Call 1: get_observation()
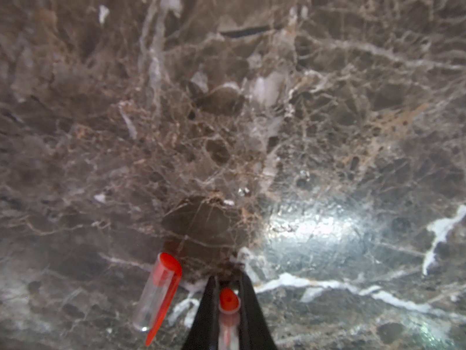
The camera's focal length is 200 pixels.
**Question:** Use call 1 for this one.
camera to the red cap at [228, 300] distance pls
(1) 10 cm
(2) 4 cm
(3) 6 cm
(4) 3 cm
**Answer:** 1

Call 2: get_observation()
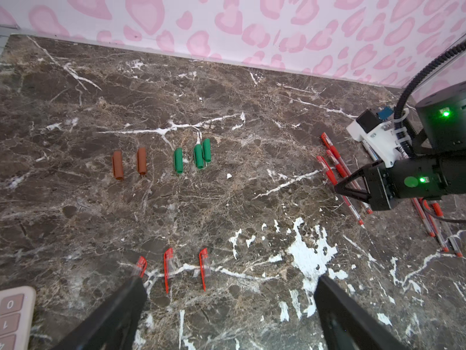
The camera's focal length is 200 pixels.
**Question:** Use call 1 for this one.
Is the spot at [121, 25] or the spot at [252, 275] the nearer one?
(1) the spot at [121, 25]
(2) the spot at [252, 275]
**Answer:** 1

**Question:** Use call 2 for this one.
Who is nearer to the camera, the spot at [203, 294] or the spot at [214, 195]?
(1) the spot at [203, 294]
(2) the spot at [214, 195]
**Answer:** 1

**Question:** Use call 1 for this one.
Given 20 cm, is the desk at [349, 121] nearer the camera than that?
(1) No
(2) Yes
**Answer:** 2

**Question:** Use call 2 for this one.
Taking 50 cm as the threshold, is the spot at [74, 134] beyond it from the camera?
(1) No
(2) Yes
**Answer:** 1

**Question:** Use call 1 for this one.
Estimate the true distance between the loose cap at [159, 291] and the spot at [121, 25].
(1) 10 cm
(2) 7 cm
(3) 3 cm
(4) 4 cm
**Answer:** 1

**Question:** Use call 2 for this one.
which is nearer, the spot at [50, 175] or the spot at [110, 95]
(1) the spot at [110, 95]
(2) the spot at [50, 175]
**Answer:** 2

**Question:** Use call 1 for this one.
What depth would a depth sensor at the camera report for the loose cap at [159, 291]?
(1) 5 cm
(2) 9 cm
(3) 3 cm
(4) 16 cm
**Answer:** 2

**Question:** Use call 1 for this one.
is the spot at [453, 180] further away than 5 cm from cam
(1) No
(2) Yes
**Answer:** 2

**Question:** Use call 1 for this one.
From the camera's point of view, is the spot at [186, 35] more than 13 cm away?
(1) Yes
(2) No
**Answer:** 2

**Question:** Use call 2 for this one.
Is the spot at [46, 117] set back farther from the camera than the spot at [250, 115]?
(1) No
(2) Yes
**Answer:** 1

